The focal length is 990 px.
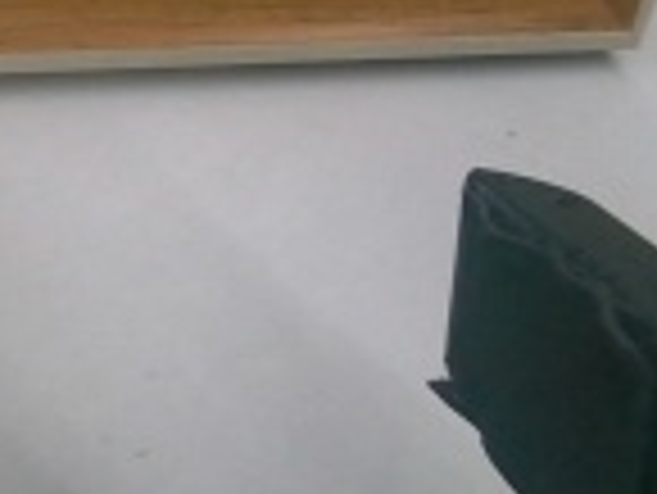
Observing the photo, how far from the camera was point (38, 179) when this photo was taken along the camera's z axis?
166mm

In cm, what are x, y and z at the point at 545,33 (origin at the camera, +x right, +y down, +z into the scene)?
(4.5, -4.6, 22.4)

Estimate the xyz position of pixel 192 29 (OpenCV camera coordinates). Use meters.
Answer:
(-0.027, -0.043, 0.192)

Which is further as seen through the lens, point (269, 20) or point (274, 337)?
point (269, 20)

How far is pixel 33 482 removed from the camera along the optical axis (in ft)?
0.446

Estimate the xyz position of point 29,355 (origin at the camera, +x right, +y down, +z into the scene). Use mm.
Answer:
(-46, 17, 147)

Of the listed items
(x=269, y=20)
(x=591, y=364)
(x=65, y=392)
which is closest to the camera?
(x=591, y=364)

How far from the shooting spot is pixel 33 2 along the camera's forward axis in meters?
0.176

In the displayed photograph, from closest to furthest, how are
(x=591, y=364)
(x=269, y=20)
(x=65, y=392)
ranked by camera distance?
1. (x=591, y=364)
2. (x=65, y=392)
3. (x=269, y=20)

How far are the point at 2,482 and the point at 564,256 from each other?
0.085 meters

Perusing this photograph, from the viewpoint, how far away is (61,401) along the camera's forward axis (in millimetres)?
145

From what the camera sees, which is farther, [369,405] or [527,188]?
[369,405]

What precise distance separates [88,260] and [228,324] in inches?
1.00

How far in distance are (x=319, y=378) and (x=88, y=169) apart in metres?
0.054

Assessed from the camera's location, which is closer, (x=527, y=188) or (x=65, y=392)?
(x=527, y=188)

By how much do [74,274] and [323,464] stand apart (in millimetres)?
49

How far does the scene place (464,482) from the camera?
0.162 meters

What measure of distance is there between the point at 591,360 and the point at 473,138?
5.17 inches

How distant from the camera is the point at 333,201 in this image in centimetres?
18.8

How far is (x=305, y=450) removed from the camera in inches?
6.11

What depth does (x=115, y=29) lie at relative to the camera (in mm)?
186

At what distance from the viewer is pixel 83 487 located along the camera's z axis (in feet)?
0.454

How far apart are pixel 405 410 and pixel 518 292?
0.076 m
